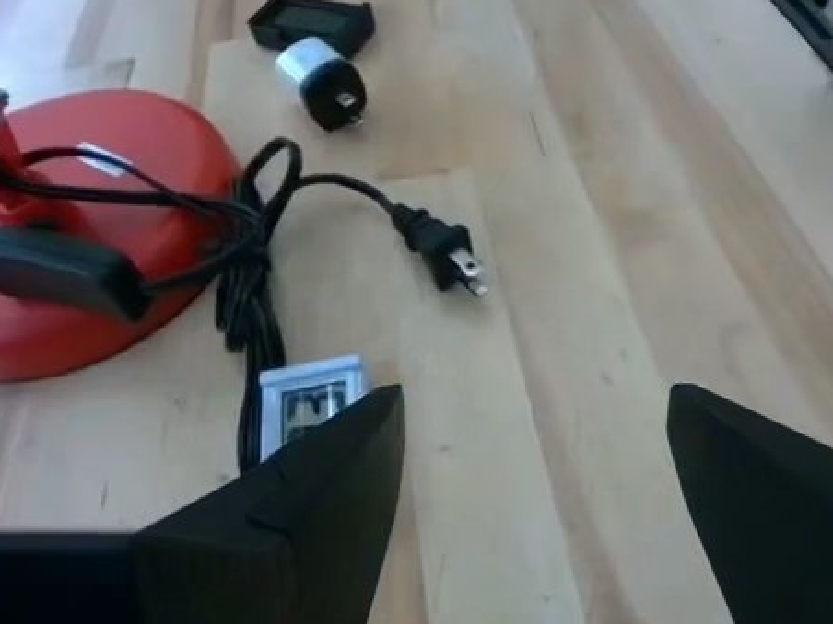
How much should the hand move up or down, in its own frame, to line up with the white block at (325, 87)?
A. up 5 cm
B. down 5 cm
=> A. up 5 cm
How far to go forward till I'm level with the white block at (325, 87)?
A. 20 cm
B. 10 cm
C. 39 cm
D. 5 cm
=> A. 20 cm
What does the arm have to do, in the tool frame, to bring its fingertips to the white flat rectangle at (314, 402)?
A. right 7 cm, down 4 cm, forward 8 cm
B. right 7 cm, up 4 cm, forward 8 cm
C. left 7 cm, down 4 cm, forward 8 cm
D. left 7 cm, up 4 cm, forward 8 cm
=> C. left 7 cm, down 4 cm, forward 8 cm
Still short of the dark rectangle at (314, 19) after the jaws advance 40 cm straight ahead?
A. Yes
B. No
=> B. No
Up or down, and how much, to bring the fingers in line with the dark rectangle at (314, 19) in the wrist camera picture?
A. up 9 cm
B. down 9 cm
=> A. up 9 cm
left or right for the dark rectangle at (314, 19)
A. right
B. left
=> B. left
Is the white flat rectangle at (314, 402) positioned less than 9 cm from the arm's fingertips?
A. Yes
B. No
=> B. No
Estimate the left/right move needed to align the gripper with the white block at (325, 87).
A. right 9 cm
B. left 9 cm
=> B. left 9 cm
